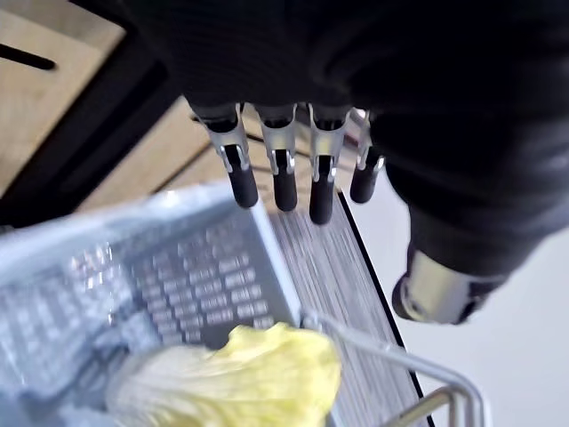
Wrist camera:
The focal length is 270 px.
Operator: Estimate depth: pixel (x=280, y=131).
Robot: about 5.4 in
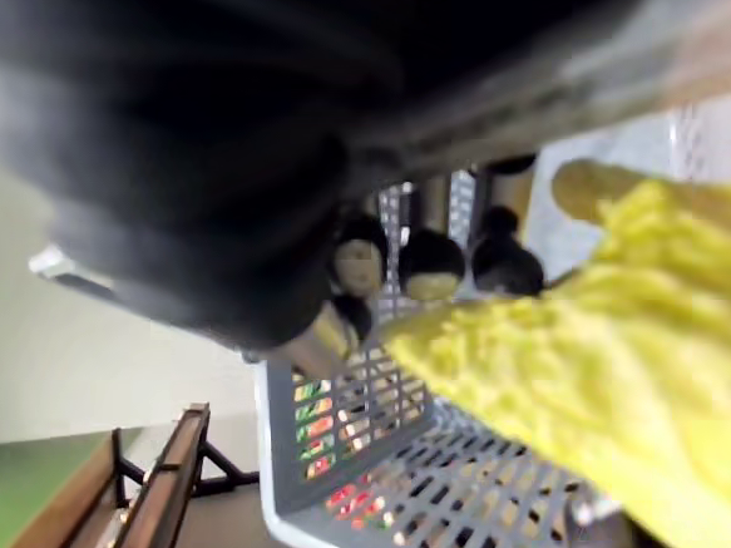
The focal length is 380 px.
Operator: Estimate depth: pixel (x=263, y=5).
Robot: about 1.7 in
